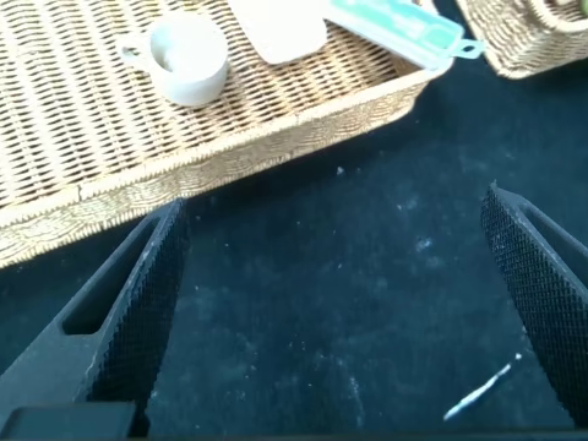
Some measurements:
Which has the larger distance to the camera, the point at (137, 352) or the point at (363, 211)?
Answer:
the point at (363, 211)
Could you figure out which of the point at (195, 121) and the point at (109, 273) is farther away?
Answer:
the point at (195, 121)
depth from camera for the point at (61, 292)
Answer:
26.0cm
